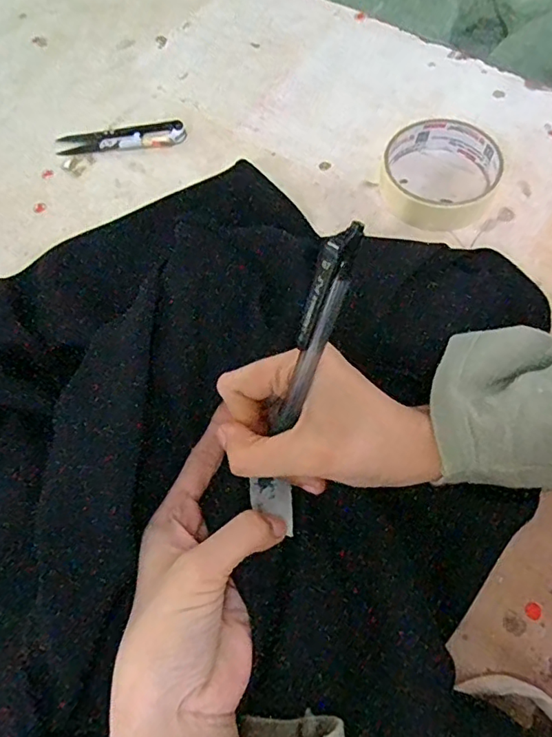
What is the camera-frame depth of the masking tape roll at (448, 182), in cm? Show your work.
Edges: (380, 172), (502, 172)
Physical size across the line of sight ≈ 8.8 cm
Size in pixels = 502 − 380 = 122 px
Focal length ≈ 520 px
Depth = focal length × physical size / size in pixels = 520 × 8.8 / 122 = 37.5 cm
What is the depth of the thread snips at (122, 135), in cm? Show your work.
Edges: (59, 150), (187, 133)
Physical size across the line of sight ≈ 10.4 cm
Size in pixels = √((187 − 59)² + (150 − 133)²) = 129 px
Depth = focal length × physical size / size in pixels = 520 × 10.4 / 129 = 41.9 cm
